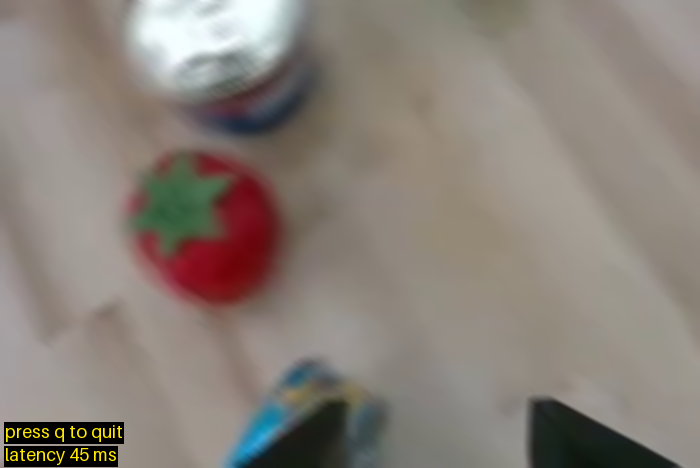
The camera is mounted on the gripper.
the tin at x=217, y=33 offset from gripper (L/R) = 8.8 cm left
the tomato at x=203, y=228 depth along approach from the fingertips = 15.4 cm
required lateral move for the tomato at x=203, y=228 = Left
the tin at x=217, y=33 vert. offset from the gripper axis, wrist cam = 7.3 cm up
